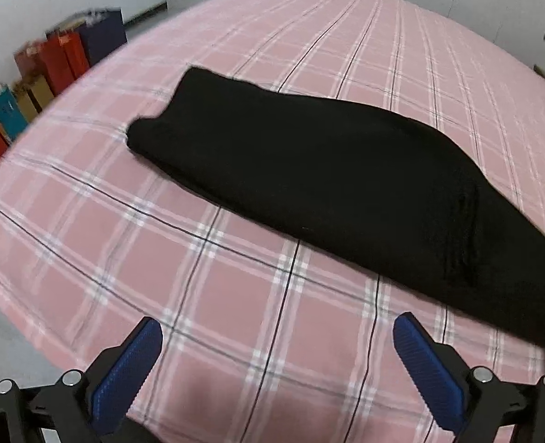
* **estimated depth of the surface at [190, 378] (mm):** 201
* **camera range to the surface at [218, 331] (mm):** 222
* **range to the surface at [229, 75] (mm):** 407
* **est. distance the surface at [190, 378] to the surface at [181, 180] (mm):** 197
